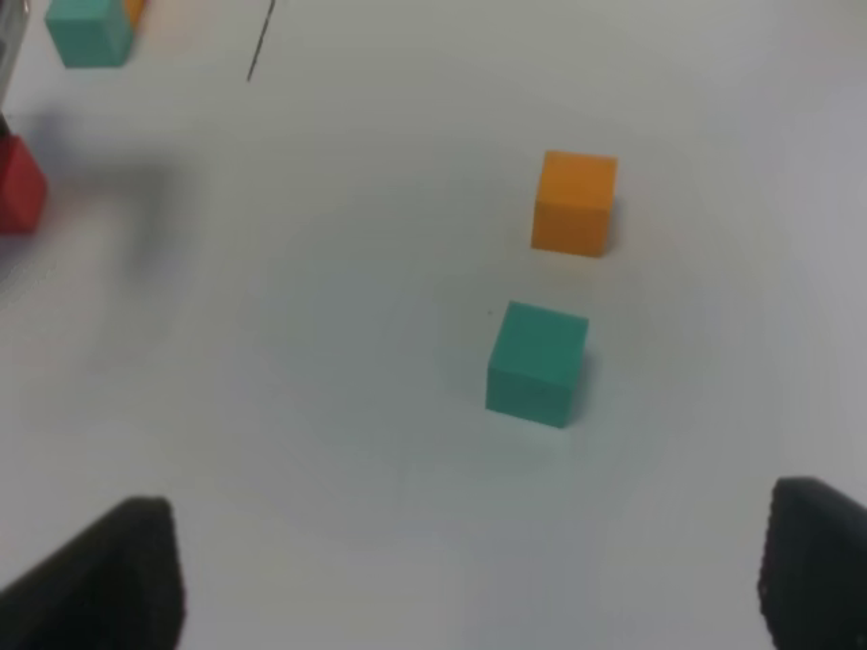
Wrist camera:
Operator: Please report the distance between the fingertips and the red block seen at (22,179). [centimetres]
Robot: Around 43.9 centimetres.
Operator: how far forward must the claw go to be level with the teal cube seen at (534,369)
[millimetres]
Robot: Around 242 millimetres.
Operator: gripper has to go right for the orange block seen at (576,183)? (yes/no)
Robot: Yes.
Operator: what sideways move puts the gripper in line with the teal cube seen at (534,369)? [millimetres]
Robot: Right by 44 millimetres.
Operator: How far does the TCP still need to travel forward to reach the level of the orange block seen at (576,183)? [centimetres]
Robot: Around 34.5 centimetres.
